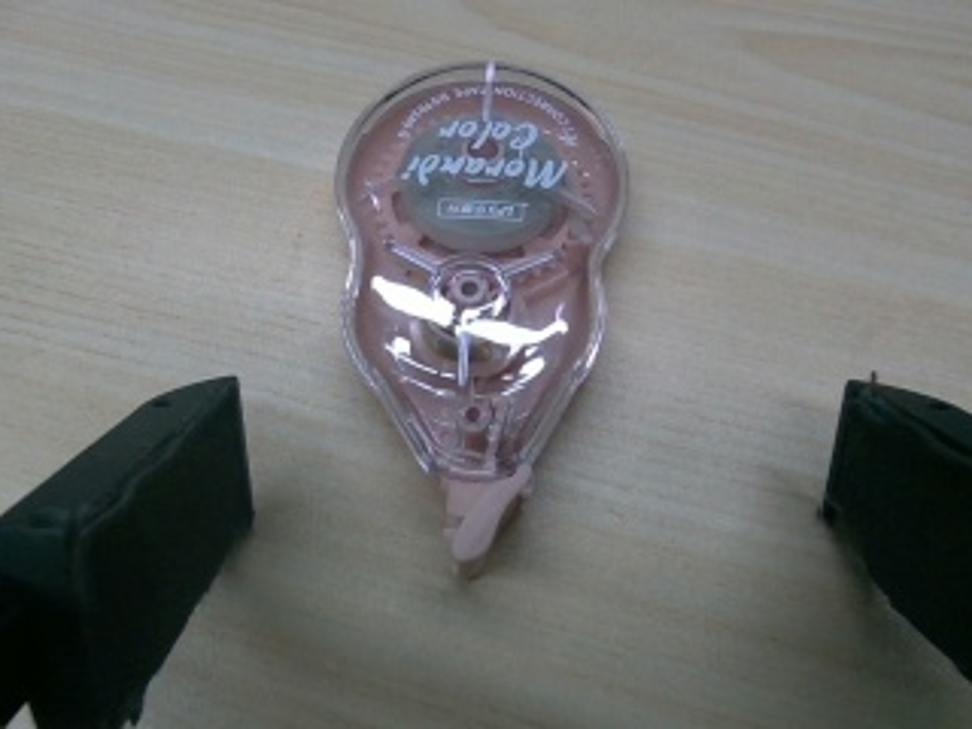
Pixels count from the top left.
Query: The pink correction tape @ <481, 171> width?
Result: ~42 mm.
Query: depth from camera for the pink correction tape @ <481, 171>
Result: ~115 mm.
